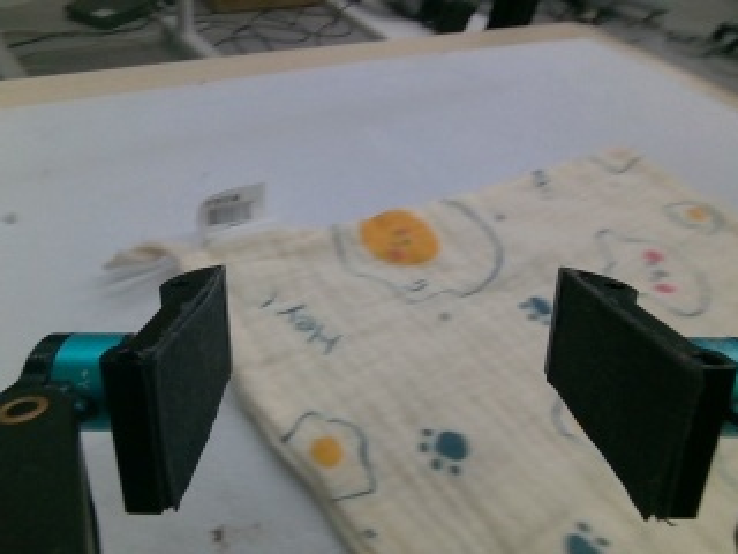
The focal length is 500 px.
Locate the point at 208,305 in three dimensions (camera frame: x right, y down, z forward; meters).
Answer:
(-0.029, 0.005, 0.088)

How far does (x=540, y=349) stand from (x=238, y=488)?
124mm

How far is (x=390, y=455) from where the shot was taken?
0.516ft

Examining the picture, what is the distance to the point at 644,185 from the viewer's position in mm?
309

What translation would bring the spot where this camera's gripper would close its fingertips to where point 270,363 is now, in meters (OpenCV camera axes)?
(-0.037, 0.022, 0.058)

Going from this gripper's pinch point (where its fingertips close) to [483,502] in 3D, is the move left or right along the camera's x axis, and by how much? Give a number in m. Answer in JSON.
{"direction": "right", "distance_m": 0.031}

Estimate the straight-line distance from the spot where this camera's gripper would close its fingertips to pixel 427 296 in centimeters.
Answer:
9.7

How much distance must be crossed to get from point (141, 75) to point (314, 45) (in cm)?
187.0

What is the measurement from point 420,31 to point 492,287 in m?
2.25

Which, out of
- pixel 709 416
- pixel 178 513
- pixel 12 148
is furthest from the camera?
pixel 12 148

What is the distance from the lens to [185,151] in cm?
25.0

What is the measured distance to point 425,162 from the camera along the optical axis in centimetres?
28.3

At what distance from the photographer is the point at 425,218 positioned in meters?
0.25

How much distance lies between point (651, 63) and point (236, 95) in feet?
1.31

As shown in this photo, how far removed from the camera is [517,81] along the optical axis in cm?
38.9

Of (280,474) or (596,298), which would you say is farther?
(280,474)

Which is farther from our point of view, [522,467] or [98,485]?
[522,467]

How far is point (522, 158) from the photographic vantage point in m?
0.31

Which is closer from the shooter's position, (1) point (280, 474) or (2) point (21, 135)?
(1) point (280, 474)

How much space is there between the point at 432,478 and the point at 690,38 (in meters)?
3.68

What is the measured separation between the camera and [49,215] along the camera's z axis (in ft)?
0.66

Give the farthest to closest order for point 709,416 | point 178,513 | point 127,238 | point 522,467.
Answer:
point 127,238
point 522,467
point 178,513
point 709,416

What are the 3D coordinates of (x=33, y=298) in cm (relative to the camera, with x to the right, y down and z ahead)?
(-12.0, 0.8, 17.2)

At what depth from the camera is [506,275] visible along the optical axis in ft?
0.74

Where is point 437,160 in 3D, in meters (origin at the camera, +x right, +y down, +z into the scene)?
(0.038, -0.066, 0.287)

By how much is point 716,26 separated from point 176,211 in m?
4.02

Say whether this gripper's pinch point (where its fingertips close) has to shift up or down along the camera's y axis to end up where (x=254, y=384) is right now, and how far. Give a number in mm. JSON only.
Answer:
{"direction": "down", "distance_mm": 28}
